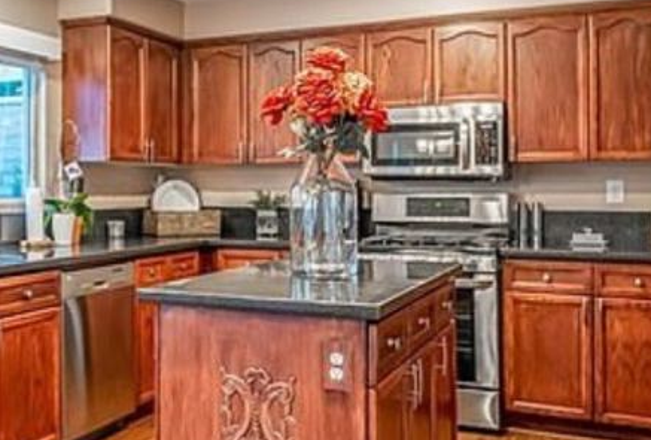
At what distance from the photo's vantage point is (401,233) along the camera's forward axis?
5.22 m

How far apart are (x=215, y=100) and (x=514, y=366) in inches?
96.1

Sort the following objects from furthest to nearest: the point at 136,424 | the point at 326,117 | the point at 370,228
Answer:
the point at 370,228 → the point at 136,424 → the point at 326,117

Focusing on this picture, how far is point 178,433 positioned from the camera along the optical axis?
2456mm

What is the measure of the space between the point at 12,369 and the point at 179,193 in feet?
7.85

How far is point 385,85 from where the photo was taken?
16.9 ft

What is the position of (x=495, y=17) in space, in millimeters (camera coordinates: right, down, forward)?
(935, -1146, 4937)

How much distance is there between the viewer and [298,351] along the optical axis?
7.66ft

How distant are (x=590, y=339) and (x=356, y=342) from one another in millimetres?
2510

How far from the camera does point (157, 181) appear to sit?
573 cm

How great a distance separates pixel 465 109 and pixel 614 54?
804 mm

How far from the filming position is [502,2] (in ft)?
16.2

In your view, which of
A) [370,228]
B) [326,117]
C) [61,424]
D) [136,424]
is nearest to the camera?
[326,117]

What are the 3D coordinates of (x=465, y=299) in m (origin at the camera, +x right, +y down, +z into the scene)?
(0.70, 0.40, 4.56)

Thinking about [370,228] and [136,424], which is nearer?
[136,424]

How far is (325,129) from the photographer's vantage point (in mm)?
2788

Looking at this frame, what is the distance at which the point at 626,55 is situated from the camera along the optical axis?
4774mm

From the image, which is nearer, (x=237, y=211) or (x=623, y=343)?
(x=623, y=343)

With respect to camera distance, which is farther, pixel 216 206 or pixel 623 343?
pixel 216 206

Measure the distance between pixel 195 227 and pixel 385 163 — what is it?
1.28m

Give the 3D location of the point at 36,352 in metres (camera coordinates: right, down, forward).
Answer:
(-1.24, 0.57, 3.53)

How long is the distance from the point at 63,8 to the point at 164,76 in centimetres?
85

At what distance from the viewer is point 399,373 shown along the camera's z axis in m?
2.51
